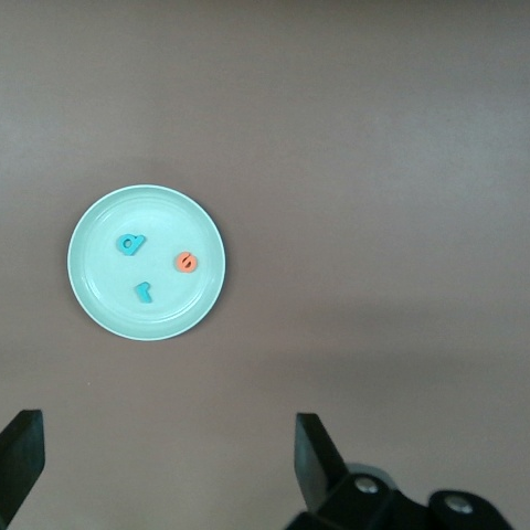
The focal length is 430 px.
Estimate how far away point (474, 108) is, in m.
0.537
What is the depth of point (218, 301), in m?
0.570
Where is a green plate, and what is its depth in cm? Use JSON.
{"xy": [99, 298], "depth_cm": 55.9}
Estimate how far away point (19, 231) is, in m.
0.558
